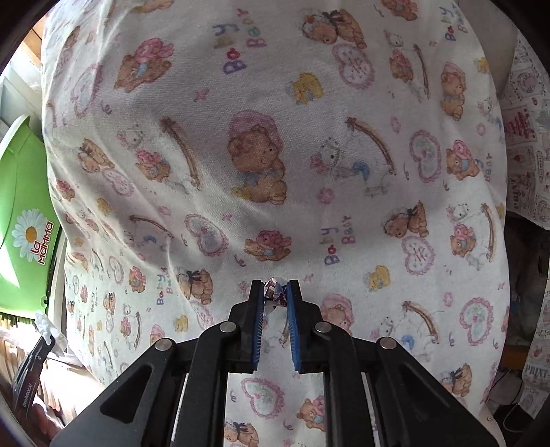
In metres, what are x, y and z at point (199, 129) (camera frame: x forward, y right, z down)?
(0.080, -0.032, -0.044)

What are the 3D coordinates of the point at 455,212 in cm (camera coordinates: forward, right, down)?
(11.3, 13.4, -1.4)

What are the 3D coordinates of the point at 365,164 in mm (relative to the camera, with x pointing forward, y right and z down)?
(98, 47, -35)

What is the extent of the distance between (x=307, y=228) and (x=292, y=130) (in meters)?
0.060

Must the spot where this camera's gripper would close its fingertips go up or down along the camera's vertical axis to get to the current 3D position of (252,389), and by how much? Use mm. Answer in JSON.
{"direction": "down", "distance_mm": 75}

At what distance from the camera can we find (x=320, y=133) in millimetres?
90

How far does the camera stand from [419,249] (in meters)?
0.122

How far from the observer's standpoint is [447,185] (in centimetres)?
11.6

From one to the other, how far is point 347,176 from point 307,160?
2.3cm

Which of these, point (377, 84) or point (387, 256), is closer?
point (377, 84)

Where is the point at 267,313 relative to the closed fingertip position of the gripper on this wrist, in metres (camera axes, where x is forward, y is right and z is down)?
(0.010, -0.006, 0.020)

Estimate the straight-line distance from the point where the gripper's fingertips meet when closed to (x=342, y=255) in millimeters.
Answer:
50

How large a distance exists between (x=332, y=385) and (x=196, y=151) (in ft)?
0.336

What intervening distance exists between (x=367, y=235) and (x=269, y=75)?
0.113 m

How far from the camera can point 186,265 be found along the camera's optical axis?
15.5cm

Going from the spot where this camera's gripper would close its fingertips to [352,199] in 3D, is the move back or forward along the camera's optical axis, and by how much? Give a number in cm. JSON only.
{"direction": "back", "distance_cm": 1.8}

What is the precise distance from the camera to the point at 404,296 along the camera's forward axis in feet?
0.378

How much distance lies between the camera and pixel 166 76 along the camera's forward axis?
66 mm

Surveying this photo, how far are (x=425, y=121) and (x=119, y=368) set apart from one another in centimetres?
37.5

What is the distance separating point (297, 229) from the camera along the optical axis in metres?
0.127

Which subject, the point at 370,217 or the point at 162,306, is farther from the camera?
the point at 162,306

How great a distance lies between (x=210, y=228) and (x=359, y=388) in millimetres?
124

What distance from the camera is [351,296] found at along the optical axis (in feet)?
0.416

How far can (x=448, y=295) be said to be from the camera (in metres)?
0.103

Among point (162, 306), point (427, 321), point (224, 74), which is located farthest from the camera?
point (162, 306)

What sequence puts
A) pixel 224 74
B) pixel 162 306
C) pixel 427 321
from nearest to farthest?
1. pixel 224 74
2. pixel 427 321
3. pixel 162 306
